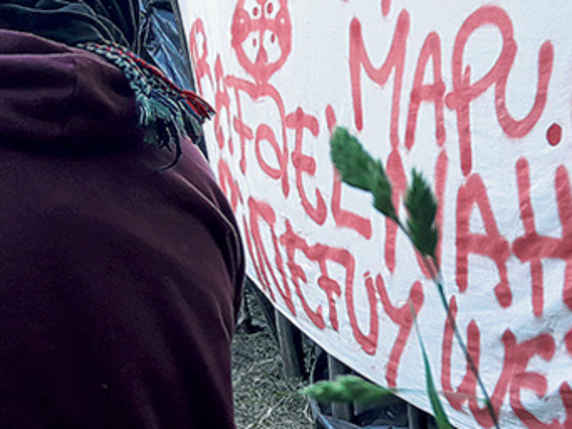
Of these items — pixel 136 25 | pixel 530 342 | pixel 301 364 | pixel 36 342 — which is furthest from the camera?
pixel 301 364

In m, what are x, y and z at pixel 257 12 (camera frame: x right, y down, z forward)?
(-0.08, -0.59, 3.18)

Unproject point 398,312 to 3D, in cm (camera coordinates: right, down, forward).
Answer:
(27, 24, 269)

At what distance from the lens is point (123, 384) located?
116 cm

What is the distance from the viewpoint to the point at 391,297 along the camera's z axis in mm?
2693

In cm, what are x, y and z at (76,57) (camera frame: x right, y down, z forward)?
(-22, -17, 117)

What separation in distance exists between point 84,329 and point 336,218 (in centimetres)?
178

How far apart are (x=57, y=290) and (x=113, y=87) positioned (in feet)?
0.77

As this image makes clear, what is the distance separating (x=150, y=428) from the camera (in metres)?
1.17

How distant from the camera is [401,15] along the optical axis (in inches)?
98.8

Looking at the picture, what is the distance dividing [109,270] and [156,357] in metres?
0.11

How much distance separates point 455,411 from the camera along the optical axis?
8.04ft

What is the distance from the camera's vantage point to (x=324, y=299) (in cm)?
301

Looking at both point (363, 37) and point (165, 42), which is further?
point (165, 42)

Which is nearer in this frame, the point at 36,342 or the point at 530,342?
the point at 36,342

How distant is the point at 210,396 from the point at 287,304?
2064 mm

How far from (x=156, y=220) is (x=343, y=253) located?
1684 mm

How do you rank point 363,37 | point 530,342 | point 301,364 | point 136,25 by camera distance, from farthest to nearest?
point 301,364 → point 363,37 → point 530,342 → point 136,25

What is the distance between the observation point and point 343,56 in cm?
275

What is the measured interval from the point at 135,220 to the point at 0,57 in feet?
0.73

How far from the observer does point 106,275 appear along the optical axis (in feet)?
3.79

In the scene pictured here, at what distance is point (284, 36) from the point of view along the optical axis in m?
3.03
